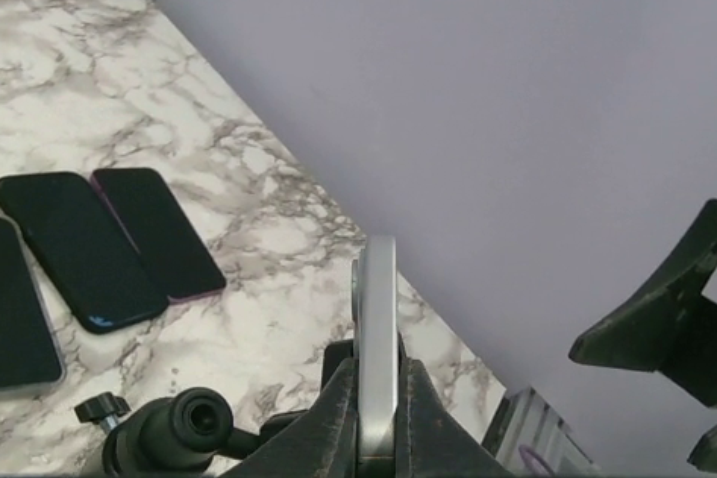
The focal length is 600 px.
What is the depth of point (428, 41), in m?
0.71
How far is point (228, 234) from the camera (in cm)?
61.6
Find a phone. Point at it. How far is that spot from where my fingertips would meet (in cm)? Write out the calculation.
Where the fingertips would meet: at (385, 372), depth ≈ 14.9 cm
Phone: at (76, 240), depth ≈ 47.4 cm
Ahead = object depth - fingertip depth = 47.4 - 14.9 = 32.5 cm
Right of the fingertips ≈ -26.4 cm
Down from the fingertips ≈ -6.4 cm
Total distance = √(ahead² + right² + down²) = √(32.5² + (-26.4)² + (-6.4)²) = 42.4 cm
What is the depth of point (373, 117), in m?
0.77
